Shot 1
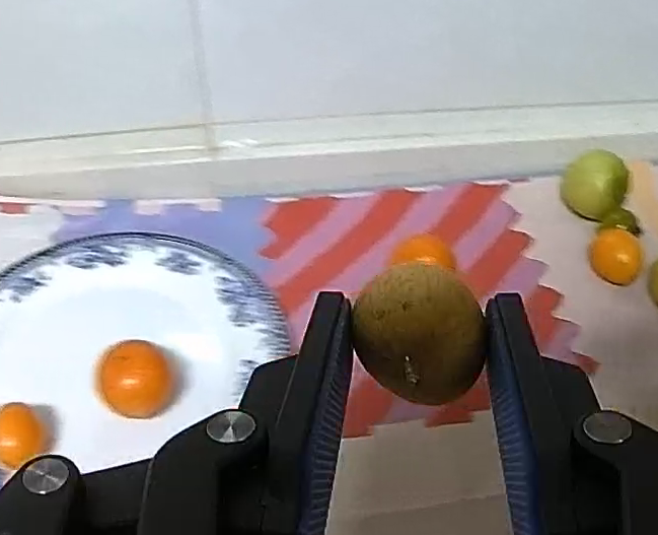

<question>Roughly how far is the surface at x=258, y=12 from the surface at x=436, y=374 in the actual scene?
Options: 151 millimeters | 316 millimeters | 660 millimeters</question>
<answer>316 millimeters</answer>
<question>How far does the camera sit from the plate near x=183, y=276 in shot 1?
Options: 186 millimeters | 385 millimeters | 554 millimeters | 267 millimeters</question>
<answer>385 millimeters</answer>
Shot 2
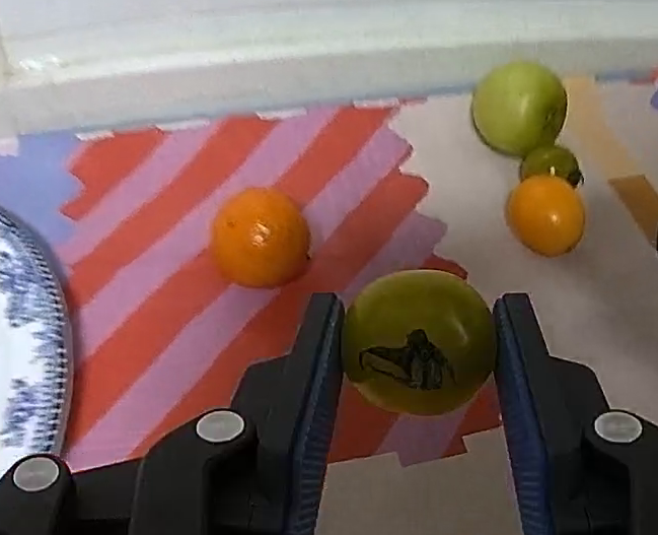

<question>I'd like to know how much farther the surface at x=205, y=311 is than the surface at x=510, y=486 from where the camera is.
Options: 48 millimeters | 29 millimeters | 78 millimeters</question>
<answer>48 millimeters</answer>
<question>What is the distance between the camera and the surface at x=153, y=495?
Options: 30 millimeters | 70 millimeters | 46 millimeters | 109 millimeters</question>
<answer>70 millimeters</answer>
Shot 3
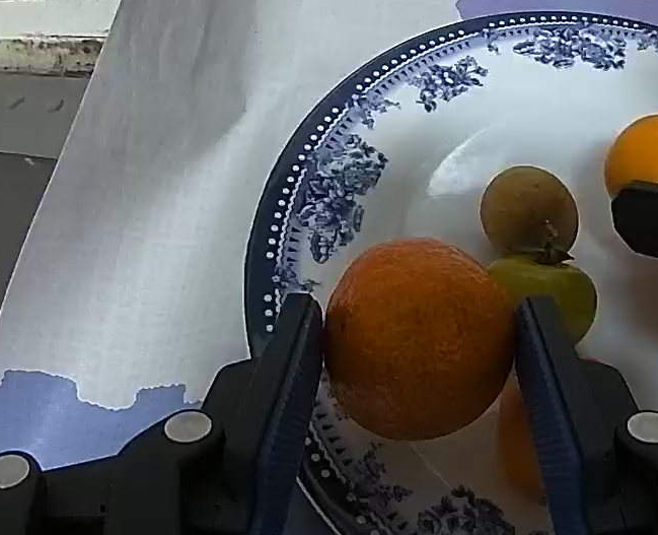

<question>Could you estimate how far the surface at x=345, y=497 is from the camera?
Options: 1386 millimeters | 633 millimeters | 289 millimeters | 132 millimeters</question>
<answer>132 millimeters</answer>
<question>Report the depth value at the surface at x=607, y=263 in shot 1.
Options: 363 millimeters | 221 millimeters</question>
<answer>363 millimeters</answer>
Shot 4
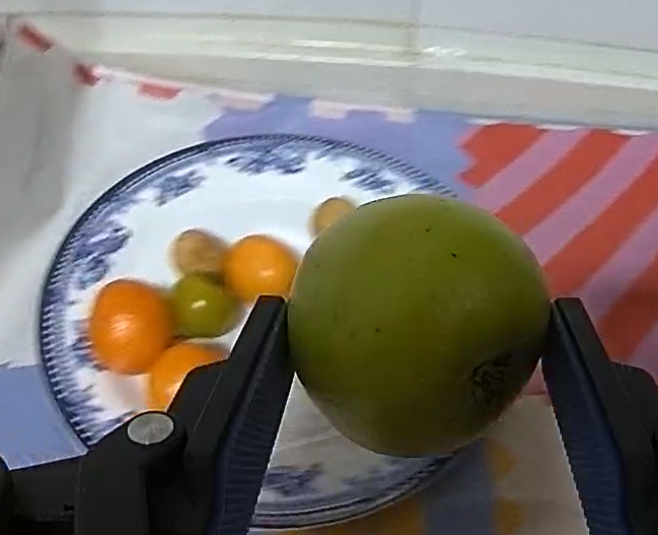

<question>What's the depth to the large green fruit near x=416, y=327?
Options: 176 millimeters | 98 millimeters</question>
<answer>98 millimeters</answer>
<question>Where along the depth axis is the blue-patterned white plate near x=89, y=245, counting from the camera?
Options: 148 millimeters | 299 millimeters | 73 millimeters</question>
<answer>299 millimeters</answer>
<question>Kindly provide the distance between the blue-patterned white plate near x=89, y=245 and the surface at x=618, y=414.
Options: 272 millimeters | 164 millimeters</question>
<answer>272 millimeters</answer>
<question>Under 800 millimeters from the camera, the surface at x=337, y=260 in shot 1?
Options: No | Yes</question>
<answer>Yes</answer>
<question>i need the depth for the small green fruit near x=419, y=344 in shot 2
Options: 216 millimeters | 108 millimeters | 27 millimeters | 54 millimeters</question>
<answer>108 millimeters</answer>
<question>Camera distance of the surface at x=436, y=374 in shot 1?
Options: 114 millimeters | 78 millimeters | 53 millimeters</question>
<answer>114 millimeters</answer>
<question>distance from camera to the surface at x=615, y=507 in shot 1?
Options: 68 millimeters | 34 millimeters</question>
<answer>68 millimeters</answer>
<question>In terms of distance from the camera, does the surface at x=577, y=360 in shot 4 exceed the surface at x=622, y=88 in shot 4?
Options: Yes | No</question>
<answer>No</answer>
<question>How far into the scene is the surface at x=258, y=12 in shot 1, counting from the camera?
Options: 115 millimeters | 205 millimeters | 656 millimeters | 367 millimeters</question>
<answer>367 millimeters</answer>
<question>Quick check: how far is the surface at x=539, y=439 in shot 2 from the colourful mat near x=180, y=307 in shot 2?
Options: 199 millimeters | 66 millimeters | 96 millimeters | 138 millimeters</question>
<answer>199 millimeters</answer>
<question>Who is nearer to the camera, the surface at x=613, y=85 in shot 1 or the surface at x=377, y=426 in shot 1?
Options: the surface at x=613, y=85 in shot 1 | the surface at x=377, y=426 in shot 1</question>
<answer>the surface at x=377, y=426 in shot 1</answer>
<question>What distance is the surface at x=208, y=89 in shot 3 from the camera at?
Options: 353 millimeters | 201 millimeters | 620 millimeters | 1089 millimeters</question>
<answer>201 millimeters</answer>
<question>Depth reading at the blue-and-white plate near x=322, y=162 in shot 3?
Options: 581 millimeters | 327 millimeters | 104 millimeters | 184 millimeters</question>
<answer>184 millimeters</answer>
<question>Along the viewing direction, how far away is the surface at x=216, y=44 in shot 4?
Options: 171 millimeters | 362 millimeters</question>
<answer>362 millimeters</answer>
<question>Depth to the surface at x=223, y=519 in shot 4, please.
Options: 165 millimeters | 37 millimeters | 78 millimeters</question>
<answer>78 millimeters</answer>
